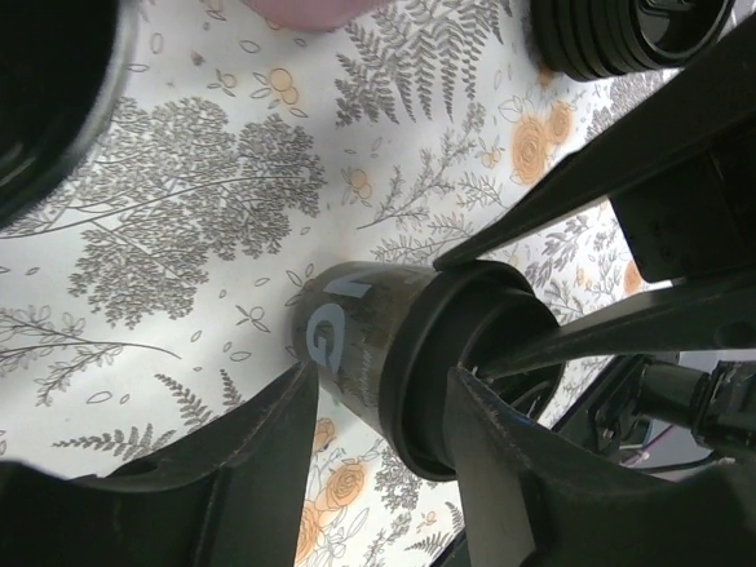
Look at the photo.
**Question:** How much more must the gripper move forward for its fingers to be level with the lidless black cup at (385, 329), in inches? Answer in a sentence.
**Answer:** Counting only the direction the gripper points, the lidless black cup at (385, 329) is ahead of the jaw tips by 1.1 in.

